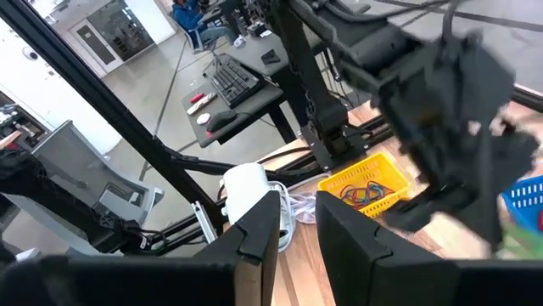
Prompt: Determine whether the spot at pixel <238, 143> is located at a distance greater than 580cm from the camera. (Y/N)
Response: N.

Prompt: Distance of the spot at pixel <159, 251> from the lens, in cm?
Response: 74.7cm.

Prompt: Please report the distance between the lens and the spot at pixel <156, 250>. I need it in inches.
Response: 29.6in.

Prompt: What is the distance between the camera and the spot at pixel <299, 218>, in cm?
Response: 60.6cm.

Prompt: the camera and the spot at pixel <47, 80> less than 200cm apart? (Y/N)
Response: N.

